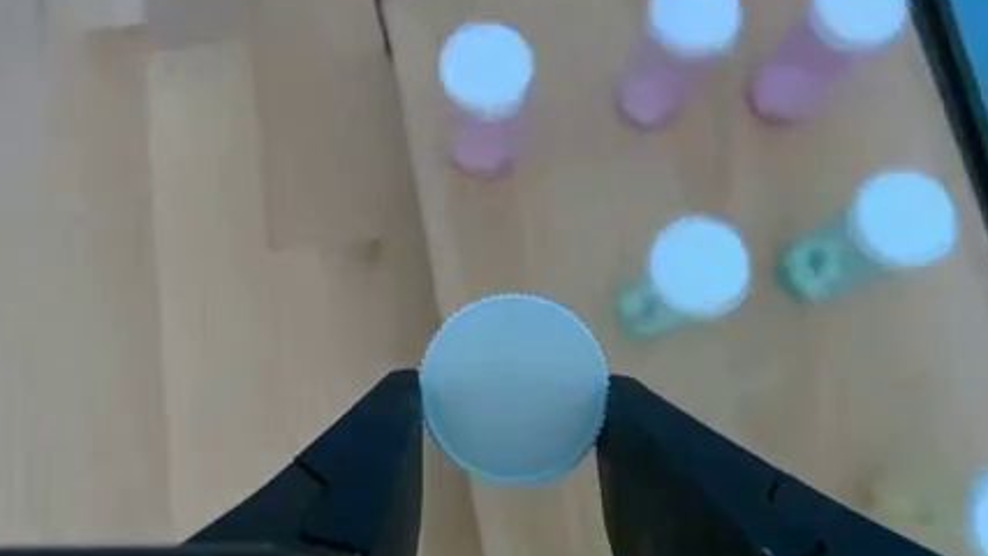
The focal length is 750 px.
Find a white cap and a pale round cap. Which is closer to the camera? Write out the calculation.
White cap: at (903, 216), depth: about 20.2 cm
Pale round cap: at (514, 376), depth: about 10.4 cm
Depths: 10.4 < 20.2
Closer to the camera: pale round cap
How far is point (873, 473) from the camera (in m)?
0.247
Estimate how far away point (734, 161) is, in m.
0.272
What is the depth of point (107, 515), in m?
0.290
